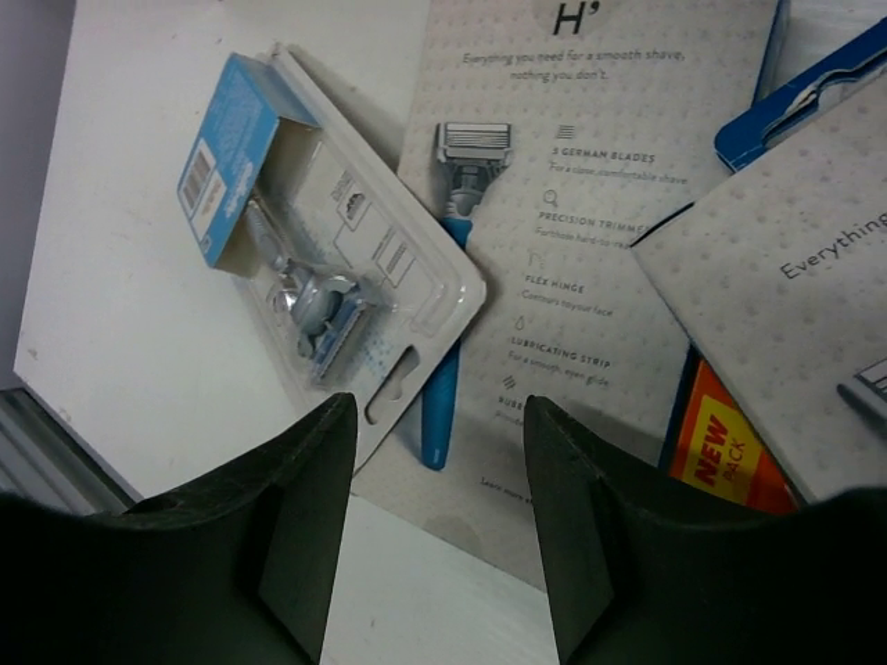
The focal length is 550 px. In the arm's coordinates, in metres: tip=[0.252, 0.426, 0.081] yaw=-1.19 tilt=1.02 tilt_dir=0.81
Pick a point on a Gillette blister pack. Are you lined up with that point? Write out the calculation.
Gillette blister pack: at (355, 284)
Going straight down, the gripper lands at: (492, 390)
Gap right in the picture ~ -0.050 m
Gap up in the picture ~ 0.036 m
Picture right, in the arm's axes = (cos(yaw), sin(yaw)) = (cos(-1.19), sin(-1.19)) = (0.372, -0.928)
Picture up, in the arm's axes = (-sin(yaw), cos(yaw)) = (0.928, 0.372)
Move = gap right * picture right + gap up * picture up = -0.050 * (0.372, -0.928) + 0.036 * (0.928, 0.372) = (0.015, 0.060) m
Target = tip + move = (0.252, 0.426) + (0.015, 0.060) = (0.267, 0.486) m
Length of the move = sqrt(0.015**2 + 0.060**2) = 0.062 m
Lined up (within 0.02 m)? 0.062 >= 0.02, so no
